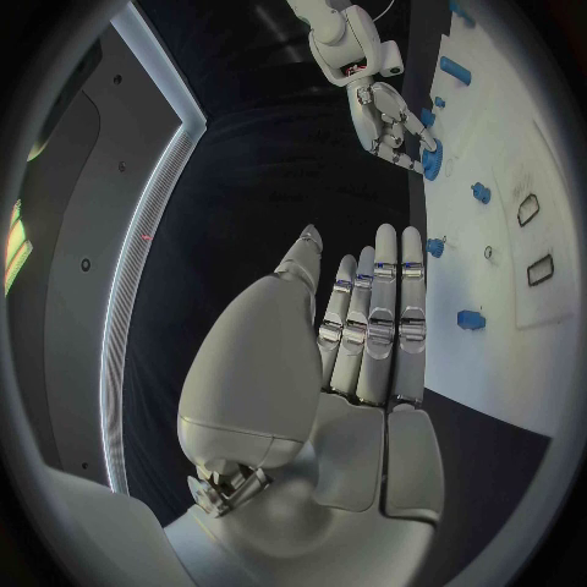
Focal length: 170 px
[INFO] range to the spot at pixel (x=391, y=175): 22.7 inches
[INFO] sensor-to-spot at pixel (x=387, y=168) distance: 22.8 inches
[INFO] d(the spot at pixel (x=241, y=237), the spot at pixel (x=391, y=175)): 26.5 inches
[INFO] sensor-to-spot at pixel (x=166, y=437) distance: 21.0 inches
